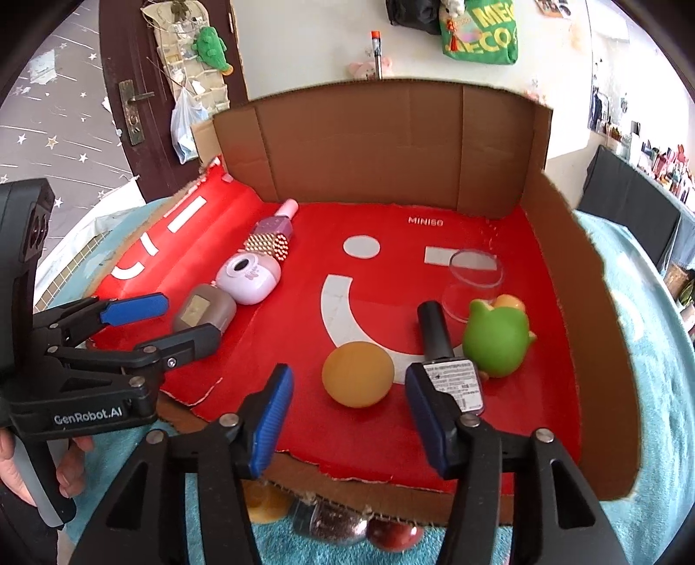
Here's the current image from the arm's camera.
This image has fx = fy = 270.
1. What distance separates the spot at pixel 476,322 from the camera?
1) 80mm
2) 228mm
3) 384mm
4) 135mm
4) 135mm
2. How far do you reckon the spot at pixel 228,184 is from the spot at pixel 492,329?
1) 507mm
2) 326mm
2) 326mm
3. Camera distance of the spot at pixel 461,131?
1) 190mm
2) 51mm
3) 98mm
1) 190mm
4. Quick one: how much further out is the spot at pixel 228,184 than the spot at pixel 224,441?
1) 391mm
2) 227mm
2) 227mm
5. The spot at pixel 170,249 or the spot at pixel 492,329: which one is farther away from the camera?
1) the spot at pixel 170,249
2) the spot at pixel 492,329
1) the spot at pixel 170,249
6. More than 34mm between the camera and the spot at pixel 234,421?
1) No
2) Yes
2) Yes
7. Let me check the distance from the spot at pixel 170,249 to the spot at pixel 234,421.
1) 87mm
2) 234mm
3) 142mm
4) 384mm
2) 234mm
